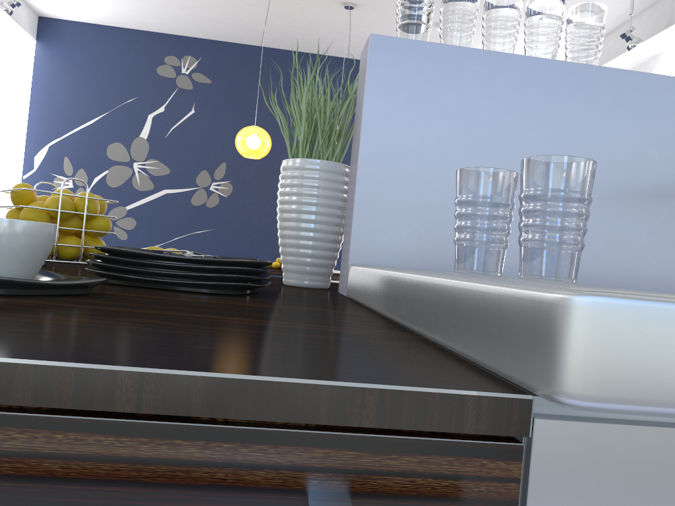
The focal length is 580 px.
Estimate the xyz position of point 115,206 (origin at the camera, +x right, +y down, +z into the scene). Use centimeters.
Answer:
(-270, -56, 709)

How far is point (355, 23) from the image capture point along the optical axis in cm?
633

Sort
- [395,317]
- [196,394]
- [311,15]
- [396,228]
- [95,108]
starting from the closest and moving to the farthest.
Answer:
[196,394], [395,317], [396,228], [311,15], [95,108]

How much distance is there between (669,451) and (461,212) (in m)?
0.40

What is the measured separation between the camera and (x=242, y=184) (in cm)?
727

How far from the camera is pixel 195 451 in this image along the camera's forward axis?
26 centimetres

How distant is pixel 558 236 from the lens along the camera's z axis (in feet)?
1.81

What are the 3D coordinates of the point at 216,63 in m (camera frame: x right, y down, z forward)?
(-1.50, -2.35, 7.24)

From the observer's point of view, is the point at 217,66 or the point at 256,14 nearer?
the point at 256,14

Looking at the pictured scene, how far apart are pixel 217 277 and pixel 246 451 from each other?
46 cm

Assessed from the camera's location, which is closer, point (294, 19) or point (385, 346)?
point (385, 346)

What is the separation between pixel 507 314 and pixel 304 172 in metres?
0.82

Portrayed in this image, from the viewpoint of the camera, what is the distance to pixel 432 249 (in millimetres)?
1000

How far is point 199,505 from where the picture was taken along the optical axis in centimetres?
26

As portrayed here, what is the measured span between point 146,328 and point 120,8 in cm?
712

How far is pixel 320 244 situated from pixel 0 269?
646mm

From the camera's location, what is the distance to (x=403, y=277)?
1.89 ft

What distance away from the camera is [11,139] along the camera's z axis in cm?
724

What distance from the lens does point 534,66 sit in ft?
3.36

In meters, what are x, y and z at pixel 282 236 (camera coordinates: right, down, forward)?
(-0.11, -0.03, 1.14)

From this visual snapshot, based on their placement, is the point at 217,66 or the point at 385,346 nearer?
the point at 385,346

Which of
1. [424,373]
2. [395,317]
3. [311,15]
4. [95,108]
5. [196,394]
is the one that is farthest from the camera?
[95,108]

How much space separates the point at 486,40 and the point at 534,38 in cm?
9
